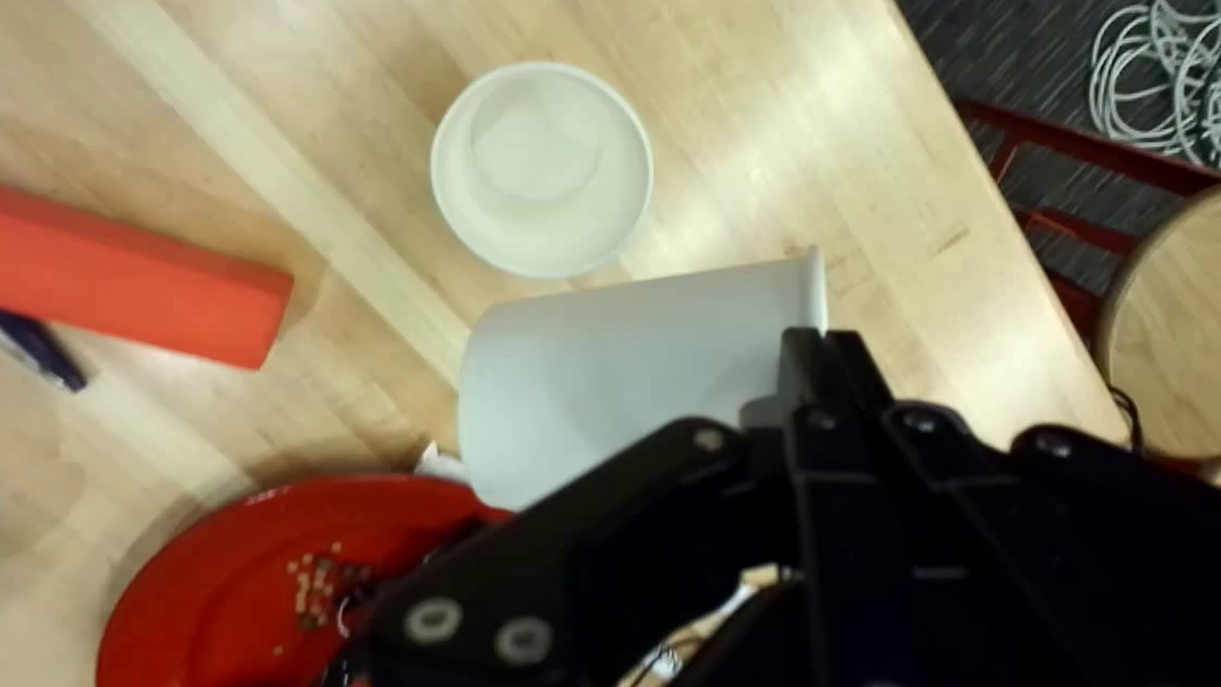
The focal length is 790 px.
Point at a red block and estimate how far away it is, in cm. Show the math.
Location: (134, 277)
Edge pixels: (116, 338), (144, 230)
Apparent span = sqrt((144 - 116)^2 + (338 - 230)^2) = 112 px
Physical span ≈ 4.5 cm
Distance from the camera = focal length * physical span / apparent span = 790 * 4.5 / 112 = 31.7 cm
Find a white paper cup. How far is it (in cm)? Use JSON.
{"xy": [620, 374], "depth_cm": 16.9}
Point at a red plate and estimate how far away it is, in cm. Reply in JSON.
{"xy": [199, 573], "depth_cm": 38.4}
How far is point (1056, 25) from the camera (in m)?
1.50
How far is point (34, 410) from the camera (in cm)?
36.0
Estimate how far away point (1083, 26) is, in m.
1.51
